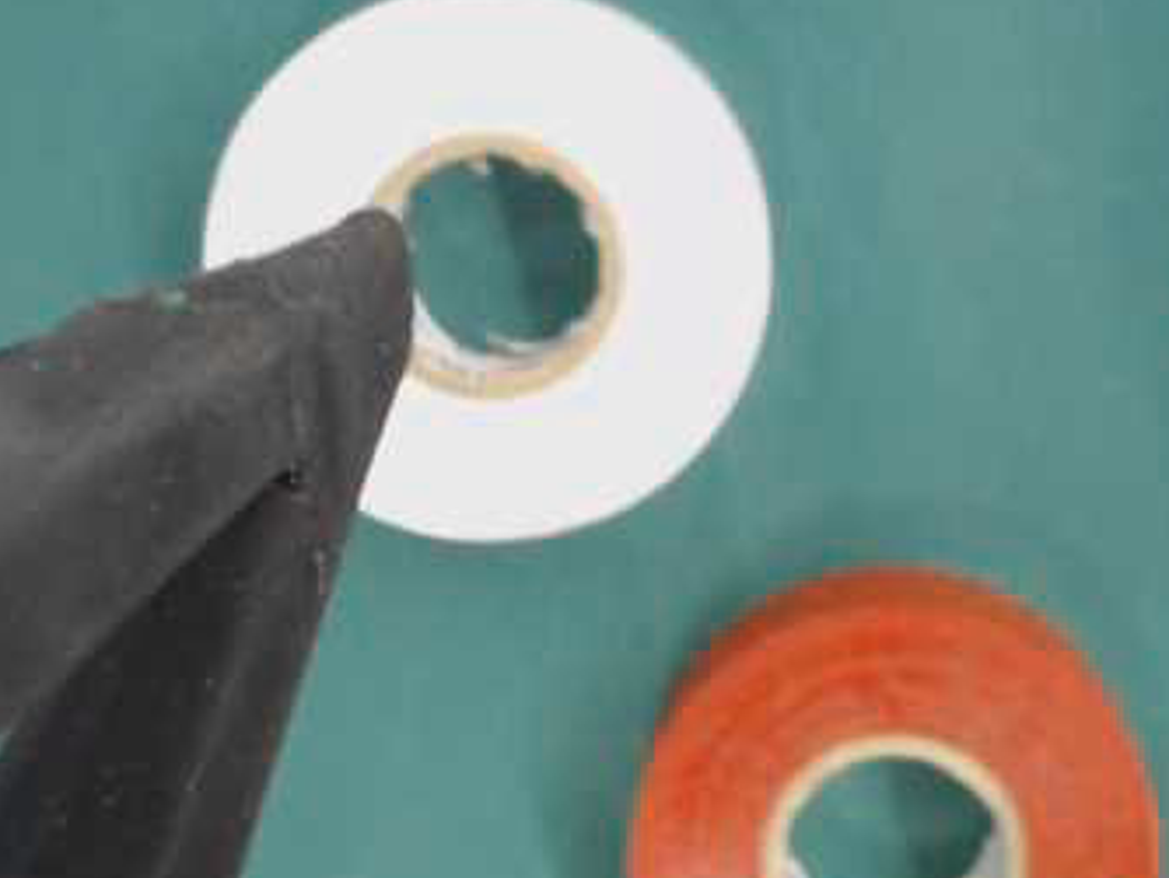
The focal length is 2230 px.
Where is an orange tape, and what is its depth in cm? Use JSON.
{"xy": [859, 666], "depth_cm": 31.1}
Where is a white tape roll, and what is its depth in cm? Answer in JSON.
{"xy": [516, 445], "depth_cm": 30.7}
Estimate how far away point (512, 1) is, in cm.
30.1
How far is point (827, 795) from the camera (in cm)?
33.0
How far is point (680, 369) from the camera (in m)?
0.307
